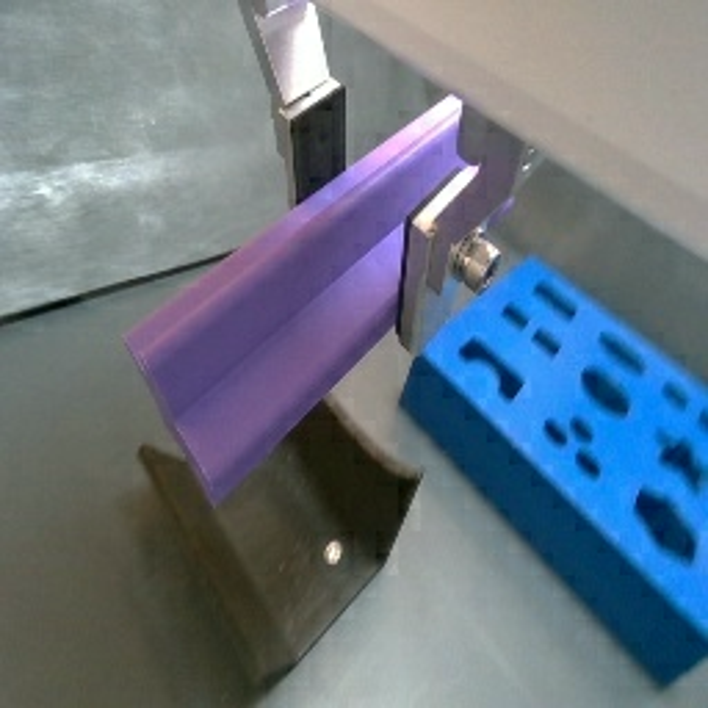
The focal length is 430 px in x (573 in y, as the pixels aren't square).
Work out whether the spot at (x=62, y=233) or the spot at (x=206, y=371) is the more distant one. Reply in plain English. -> The spot at (x=62, y=233) is further.
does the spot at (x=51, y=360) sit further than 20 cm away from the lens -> Yes.
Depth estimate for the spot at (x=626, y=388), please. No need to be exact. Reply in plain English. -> I'd estimate 37 cm.
